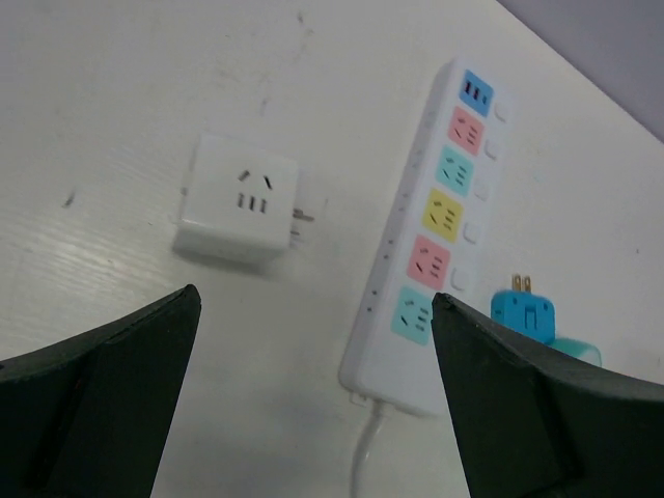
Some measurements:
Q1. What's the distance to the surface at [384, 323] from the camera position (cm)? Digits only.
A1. 27.9

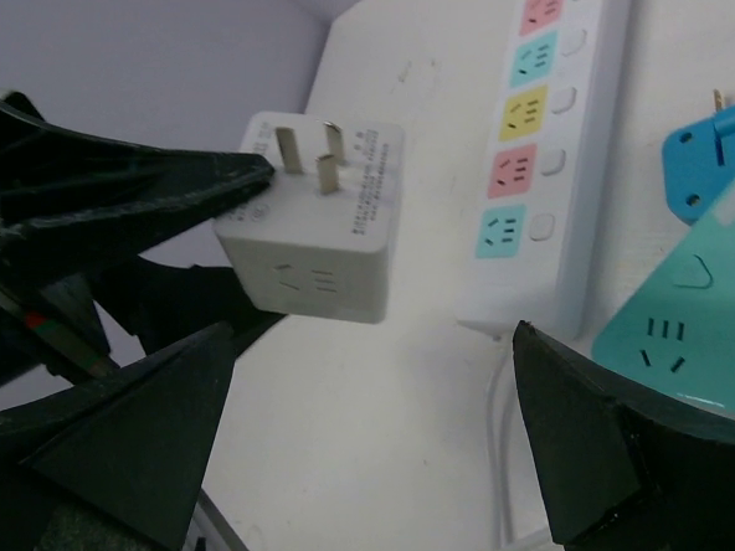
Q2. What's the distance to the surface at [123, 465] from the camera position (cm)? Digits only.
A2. 9.2

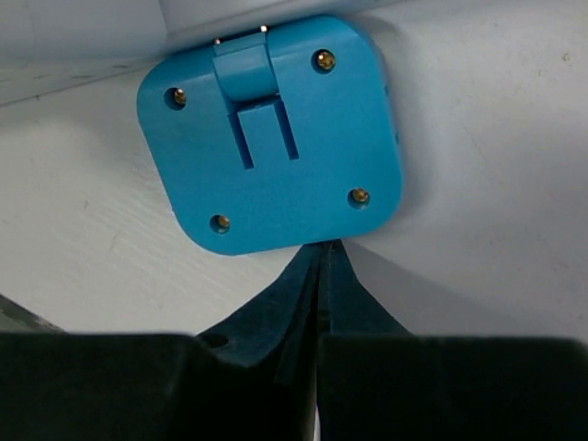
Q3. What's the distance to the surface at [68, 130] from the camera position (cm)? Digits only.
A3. 16.5

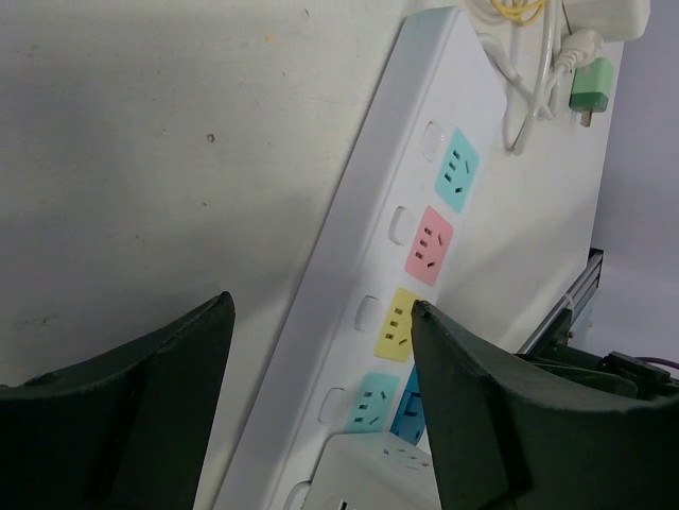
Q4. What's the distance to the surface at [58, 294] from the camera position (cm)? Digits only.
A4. 12.0

